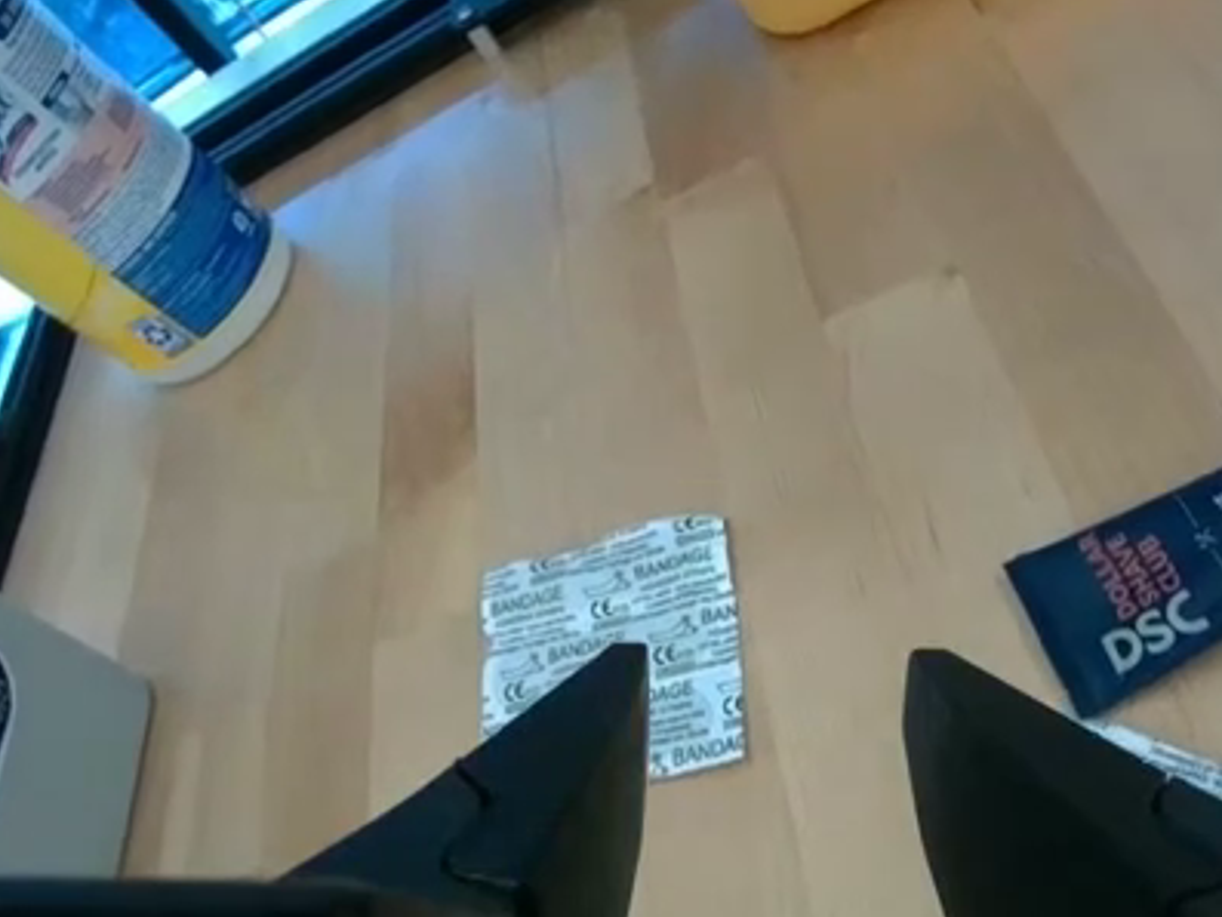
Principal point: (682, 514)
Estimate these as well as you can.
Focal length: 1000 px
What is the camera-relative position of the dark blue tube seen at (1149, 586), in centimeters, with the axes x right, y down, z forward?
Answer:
[11.1, 1.7, 23.6]
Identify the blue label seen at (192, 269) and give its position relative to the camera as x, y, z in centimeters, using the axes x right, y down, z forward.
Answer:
[-23.4, -11.7, 47.2]
